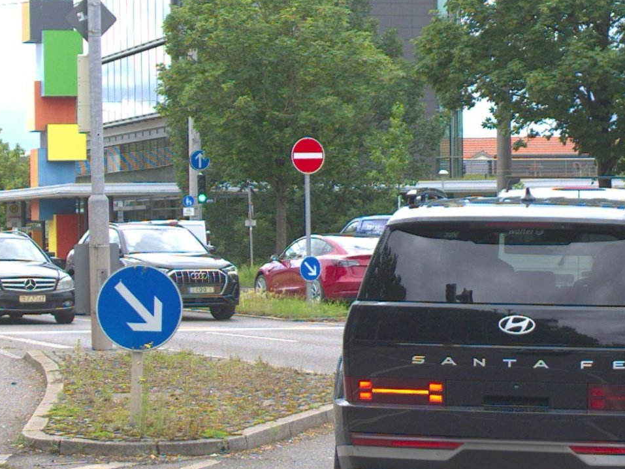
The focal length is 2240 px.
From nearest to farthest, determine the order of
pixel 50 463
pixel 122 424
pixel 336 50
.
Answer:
pixel 50 463, pixel 122 424, pixel 336 50

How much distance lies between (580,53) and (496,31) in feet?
9.49

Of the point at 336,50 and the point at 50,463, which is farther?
the point at 336,50

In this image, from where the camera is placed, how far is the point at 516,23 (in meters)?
45.0

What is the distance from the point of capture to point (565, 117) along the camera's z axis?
4783 centimetres

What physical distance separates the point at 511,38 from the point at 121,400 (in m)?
26.6

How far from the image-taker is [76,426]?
1652 centimetres

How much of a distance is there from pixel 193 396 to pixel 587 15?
82.0 ft

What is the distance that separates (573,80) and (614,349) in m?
34.1

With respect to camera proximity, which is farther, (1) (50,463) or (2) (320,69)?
(2) (320,69)

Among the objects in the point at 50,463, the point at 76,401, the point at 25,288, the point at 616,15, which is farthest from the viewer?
the point at 616,15

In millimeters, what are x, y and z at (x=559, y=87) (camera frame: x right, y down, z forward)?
(4671, -2758, 42472)

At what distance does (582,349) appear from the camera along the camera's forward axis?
9.73m

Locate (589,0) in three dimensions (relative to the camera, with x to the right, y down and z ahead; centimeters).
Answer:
(532, -446, 4317)

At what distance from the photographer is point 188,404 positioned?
61.4 feet

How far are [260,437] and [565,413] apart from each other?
6235 mm

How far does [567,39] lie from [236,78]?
14.3 meters

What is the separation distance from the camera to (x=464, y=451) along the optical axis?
9.86 metres

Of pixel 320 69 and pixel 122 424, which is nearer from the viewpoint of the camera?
pixel 122 424

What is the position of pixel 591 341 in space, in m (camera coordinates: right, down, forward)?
(1.22, 0.47, 9.79)

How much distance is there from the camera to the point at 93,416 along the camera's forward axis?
56.1 ft

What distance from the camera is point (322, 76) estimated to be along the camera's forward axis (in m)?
60.5

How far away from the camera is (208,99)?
5869 centimetres
